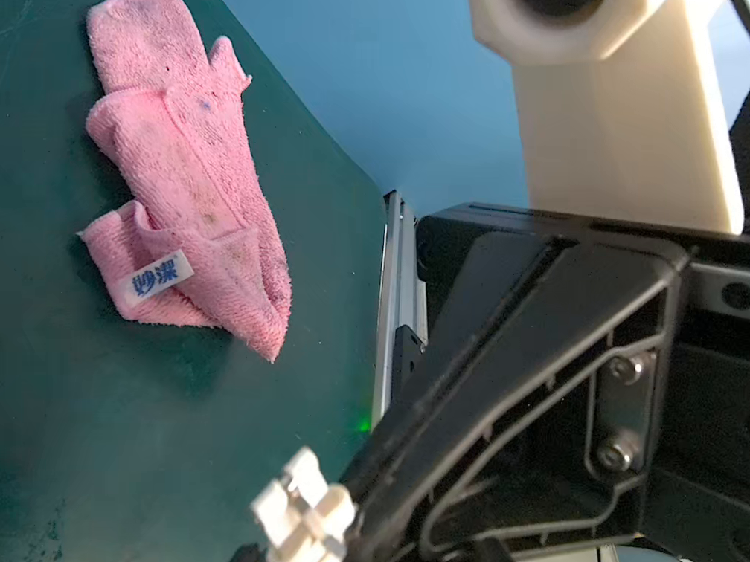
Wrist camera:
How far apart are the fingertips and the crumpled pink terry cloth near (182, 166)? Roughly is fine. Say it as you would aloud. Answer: twenty-four centimetres
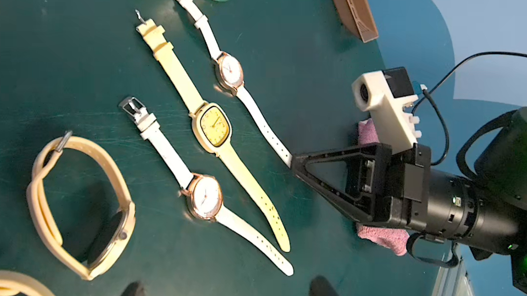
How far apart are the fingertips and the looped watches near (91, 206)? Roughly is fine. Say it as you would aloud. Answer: twelve centimetres
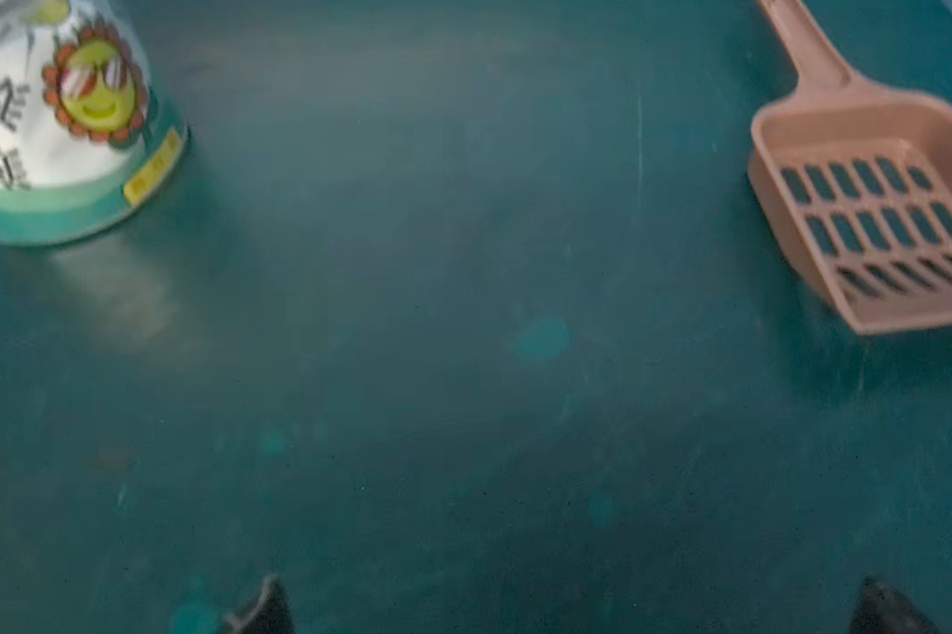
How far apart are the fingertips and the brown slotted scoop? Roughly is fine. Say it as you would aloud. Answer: twenty-one centimetres
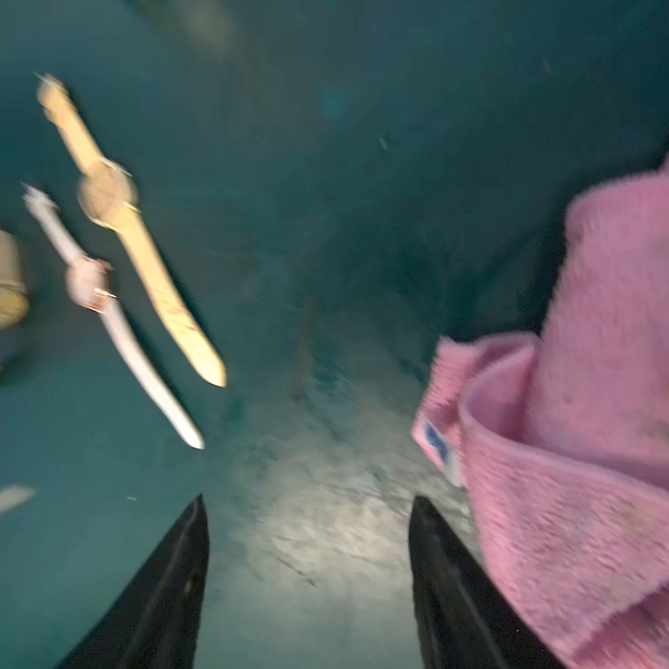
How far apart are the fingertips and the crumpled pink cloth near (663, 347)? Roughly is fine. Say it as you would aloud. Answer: twelve centimetres
